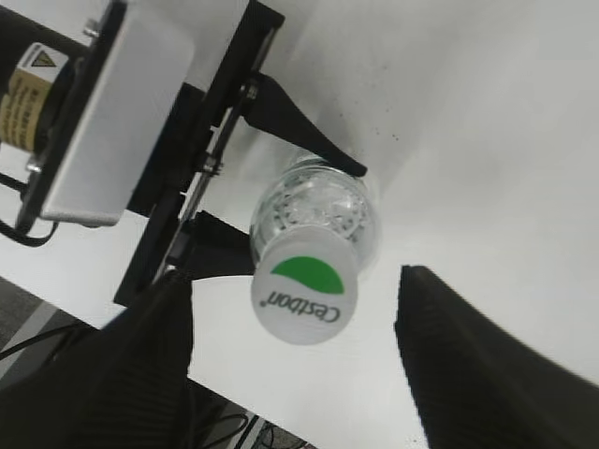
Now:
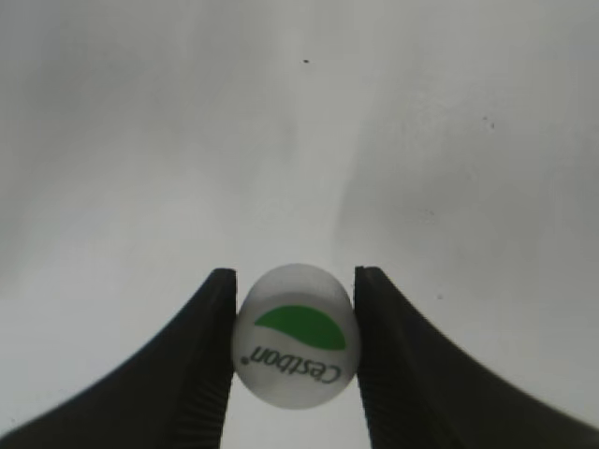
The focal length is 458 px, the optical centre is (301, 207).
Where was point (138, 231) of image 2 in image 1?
[471, 173]
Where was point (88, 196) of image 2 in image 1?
[455, 146]
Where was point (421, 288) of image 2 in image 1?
out of view
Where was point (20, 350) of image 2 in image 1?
[380, 210]
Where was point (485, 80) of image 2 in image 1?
out of view
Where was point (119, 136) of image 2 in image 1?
[487, 120]
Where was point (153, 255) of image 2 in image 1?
[473, 189]
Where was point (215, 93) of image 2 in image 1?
[550, 117]
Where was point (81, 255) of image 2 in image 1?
[436, 174]
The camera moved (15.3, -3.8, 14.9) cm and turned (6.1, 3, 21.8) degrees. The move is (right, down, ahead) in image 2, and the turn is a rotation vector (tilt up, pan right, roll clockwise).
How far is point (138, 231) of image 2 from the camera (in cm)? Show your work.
In image 1: (471, 173)
Lens distortion: small
Corrected for the turn = (471, 173) rotated by (-6.1, -3, -21.8) degrees = (428, 166)
Disparity in x = 428 - 138 = 290 px
Pixels from centre = 428 - 301 = 127 px
Depth = (focal length × move right - pixels from centre × move ahead) / disparity = (458 × 15.3 - 127 × 14.9) / 290 = (7007.4 - 1892.3) / 290 = 5115.1 / 290 = 17.6 cm
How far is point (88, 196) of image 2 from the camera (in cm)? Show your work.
In image 1: (455, 146)
Lens distortion: small
Corrected for the turn = (455, 146) rotated by (-6.1, -3, -21.8) degrees = (404, 148)
Disparity in x = 404 - 88 = 316 px
Pixels from centre = 404 - 301 = 103 px
Depth = (focal length × move right - pixels from centre × move ahead) / disparity = (458 × 15.3 - 103 × 14.9) / 316 = (7007.4 - 1534.7) / 316 = 5472.7 / 316 = 17.3 cm
